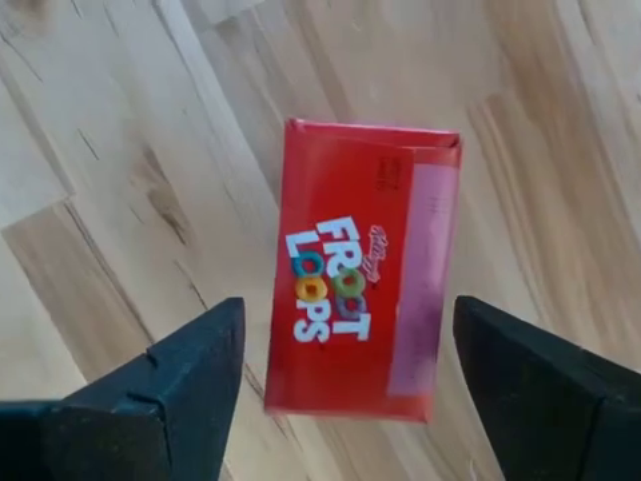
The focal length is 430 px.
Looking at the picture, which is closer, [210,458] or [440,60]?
[210,458]

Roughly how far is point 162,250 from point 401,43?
0.510 ft

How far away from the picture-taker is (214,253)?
21.8cm

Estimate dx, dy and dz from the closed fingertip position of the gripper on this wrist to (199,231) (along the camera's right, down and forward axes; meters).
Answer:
(-0.070, -0.023, 0.108)

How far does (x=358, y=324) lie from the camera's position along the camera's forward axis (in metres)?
0.11

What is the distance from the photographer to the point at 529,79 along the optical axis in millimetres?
214

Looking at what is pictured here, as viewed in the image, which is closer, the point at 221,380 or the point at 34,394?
the point at 221,380

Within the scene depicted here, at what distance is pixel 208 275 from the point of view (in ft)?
0.72

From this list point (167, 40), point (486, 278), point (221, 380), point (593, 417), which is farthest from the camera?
point (486, 278)

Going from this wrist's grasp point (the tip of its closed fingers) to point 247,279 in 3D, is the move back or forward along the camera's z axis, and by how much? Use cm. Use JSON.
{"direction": "forward", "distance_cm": 11.2}

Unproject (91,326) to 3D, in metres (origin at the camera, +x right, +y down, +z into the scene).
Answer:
(-0.118, 0.044, 0.220)

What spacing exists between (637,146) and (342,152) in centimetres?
19.6

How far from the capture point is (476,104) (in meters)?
0.21

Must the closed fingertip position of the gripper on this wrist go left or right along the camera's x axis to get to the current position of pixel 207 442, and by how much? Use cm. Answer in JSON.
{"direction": "left", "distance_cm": 3.0}

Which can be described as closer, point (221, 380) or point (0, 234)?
point (221, 380)

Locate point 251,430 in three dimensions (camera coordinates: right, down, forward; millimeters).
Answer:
(-37, 102, 231)

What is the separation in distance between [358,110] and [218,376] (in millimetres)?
162

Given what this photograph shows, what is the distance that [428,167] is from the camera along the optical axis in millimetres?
106

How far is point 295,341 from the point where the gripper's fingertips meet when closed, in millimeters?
17

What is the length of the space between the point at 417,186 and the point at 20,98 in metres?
0.20

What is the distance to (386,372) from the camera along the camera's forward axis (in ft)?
0.36

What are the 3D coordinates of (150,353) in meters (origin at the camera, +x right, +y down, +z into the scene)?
(-0.029, 0.020, 0.074)

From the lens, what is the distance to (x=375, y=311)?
0.11 metres

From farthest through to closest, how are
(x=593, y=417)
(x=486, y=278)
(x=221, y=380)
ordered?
1. (x=486, y=278)
2. (x=221, y=380)
3. (x=593, y=417)

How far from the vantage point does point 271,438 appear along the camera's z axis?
0.23m

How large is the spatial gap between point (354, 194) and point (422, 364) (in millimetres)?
46

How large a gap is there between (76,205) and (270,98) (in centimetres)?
11.0
